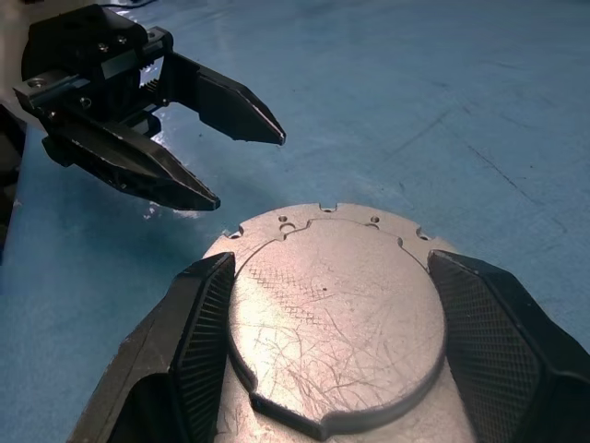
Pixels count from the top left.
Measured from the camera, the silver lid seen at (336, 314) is 9.0 centimeters away.
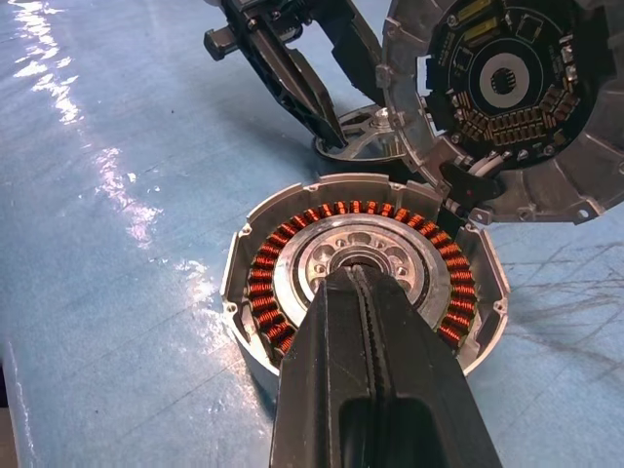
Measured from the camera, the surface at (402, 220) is 15.5 centimeters away.
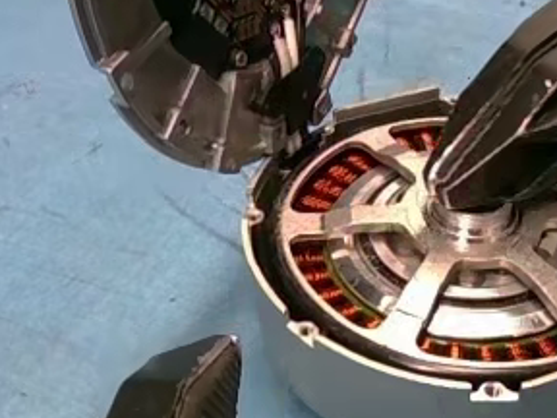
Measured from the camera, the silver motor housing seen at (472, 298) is 13.7 centimeters away.
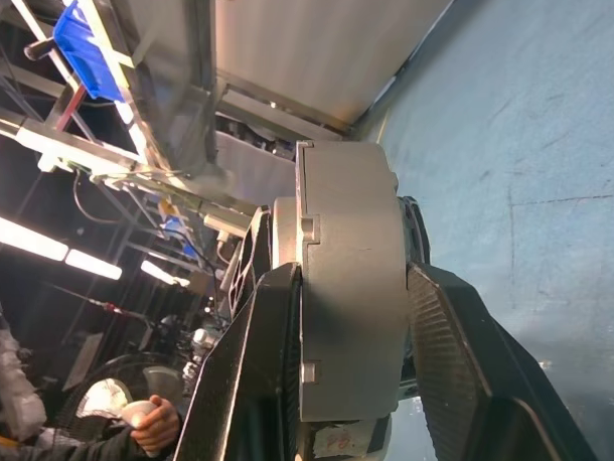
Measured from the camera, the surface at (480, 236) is 29.6 centimeters away.
